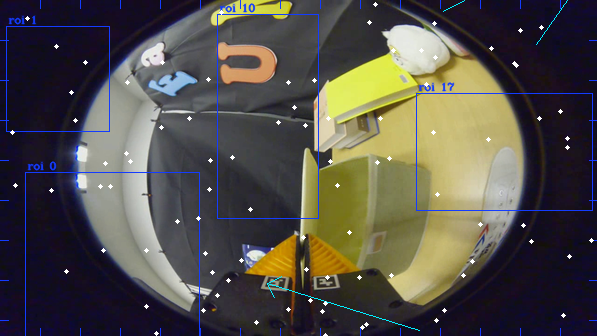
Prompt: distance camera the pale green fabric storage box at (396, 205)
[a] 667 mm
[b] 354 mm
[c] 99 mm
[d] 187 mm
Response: d

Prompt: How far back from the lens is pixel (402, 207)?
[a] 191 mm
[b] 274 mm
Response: a

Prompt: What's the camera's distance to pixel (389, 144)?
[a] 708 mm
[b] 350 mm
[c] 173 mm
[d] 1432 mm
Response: b

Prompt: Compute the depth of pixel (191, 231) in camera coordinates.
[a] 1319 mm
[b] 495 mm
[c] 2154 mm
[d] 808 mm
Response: d

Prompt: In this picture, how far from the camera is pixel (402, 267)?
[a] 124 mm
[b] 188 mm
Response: b

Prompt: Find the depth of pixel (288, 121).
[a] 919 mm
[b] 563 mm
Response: a

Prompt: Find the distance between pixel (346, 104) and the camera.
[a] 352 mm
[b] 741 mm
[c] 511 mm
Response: a

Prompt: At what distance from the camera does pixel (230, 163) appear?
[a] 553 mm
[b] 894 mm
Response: b

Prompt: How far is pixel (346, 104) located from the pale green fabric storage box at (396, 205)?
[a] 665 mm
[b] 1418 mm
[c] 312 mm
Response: c

